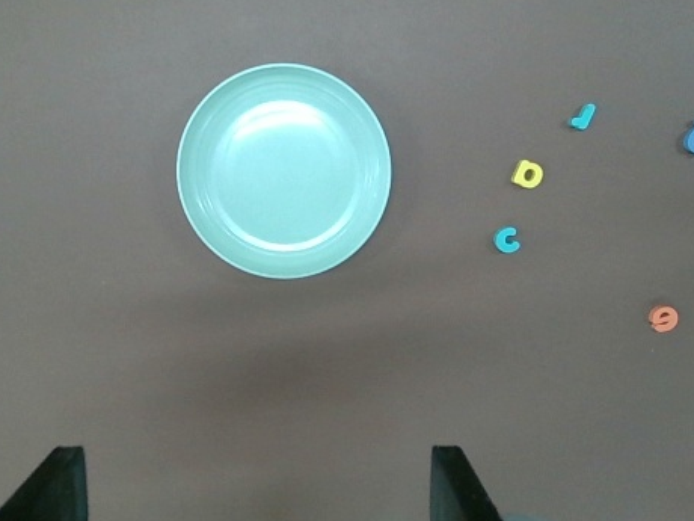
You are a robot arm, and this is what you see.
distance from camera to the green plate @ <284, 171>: 55.1 cm
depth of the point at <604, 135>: 57.7 cm
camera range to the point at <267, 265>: 55.7 cm
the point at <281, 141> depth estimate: 54.6 cm
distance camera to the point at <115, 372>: 57.9 cm
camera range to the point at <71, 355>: 57.2 cm
